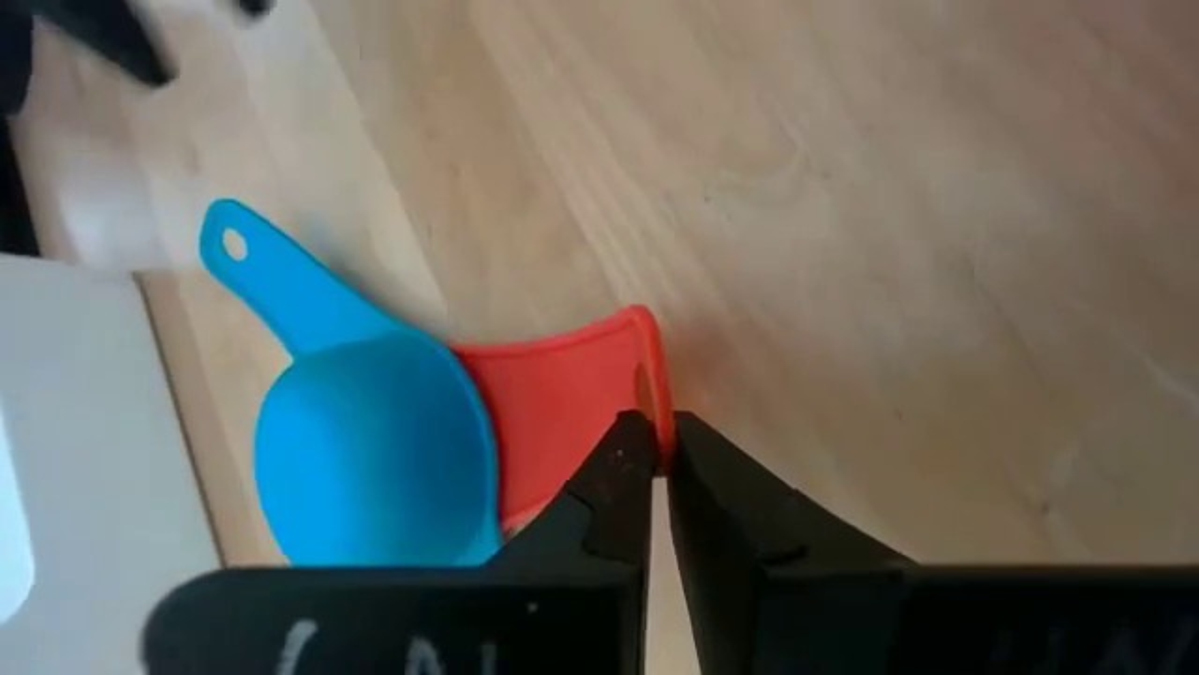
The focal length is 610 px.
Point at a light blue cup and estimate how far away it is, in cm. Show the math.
Pixel: (377, 462)
Edges: (264, 403), (455, 356)
Span in pixels = √((455 − 264)² + (403 − 356)²) = 197 px
Real span ≈ 4.4 cm
Depth = focal length × real span ÷ span in pixels = 610 × 4.4 ÷ 197 = 13.6 cm
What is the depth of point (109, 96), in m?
0.285
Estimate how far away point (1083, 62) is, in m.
0.082
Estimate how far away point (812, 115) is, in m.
0.103
